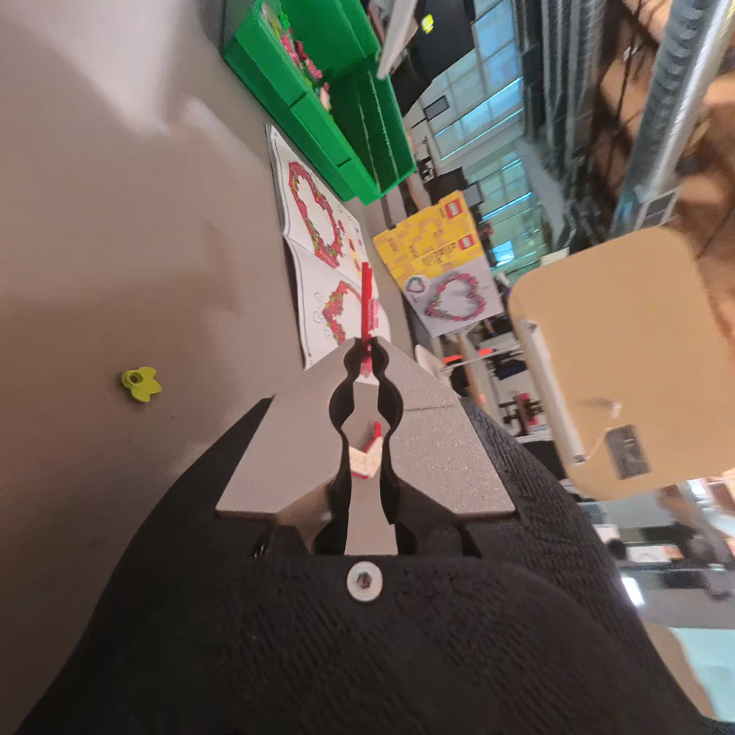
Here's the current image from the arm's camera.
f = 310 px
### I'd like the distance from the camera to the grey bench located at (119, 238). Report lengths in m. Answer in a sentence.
In this image, the depth of the grey bench located at (119, 238) is roughly 0.143m.

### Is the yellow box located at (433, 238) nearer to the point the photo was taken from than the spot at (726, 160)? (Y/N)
Y

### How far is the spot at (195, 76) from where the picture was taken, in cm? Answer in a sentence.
The estimated depth of the spot at (195, 76) from the camera is 23.0cm.

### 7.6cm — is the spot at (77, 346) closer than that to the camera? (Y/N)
N

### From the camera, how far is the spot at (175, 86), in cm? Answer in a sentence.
From the viewpoint of this photo, the spot at (175, 86) is 20.7cm away.

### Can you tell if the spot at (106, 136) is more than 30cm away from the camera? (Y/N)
N

